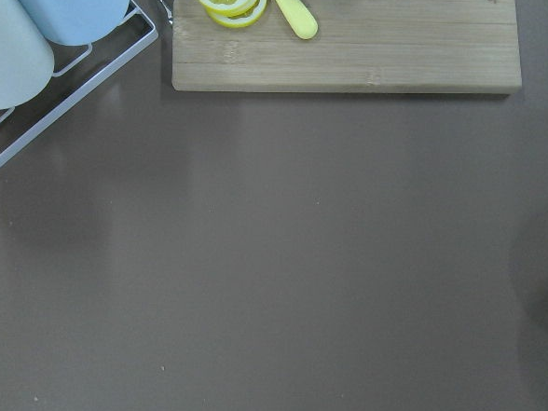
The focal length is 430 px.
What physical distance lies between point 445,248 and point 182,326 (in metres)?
0.251

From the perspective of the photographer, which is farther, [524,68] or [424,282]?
[524,68]

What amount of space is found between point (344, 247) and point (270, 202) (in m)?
0.079

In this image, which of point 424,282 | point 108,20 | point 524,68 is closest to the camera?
point 108,20

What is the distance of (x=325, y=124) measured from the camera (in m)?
0.411

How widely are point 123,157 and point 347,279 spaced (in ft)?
0.762

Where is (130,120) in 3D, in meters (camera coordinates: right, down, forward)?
(-0.132, -0.078, 0.402)

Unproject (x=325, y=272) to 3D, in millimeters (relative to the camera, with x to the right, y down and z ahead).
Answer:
(47, 61, 394)

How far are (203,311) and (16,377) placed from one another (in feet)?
0.552

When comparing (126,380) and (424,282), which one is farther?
(424,282)

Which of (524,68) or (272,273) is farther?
(524,68)

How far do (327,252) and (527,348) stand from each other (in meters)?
0.205

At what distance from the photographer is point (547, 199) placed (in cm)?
41.4

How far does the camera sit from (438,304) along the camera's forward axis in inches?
15.58

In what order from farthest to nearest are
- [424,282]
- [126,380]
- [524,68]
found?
[524,68] → [424,282] → [126,380]

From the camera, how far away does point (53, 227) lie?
0.387 meters

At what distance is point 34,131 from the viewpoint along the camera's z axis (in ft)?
1.283

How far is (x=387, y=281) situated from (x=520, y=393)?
0.158 m

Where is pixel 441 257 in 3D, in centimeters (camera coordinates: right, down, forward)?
(15.6, 4.9, 40.1)

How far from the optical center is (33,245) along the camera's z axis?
384 millimetres

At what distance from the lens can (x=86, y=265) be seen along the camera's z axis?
15.12 inches

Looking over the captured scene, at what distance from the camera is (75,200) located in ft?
1.282

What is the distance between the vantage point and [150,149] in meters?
0.400
